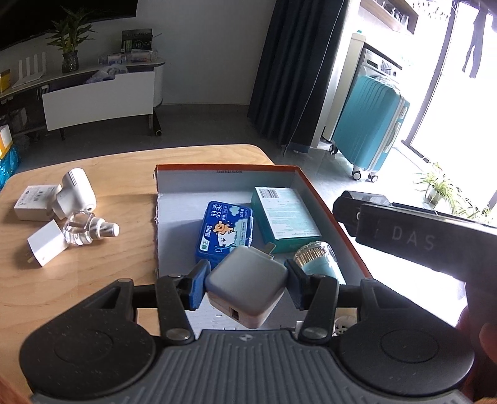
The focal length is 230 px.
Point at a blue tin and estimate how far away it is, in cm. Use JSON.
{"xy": [226, 225], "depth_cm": 26.0}
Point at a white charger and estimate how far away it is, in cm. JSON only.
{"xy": [247, 284], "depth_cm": 12.2}
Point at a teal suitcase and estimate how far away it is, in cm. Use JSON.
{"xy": [375, 110], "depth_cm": 104.5}
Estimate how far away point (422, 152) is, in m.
1.927
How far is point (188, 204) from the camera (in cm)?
31.7
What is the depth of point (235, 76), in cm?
139.4
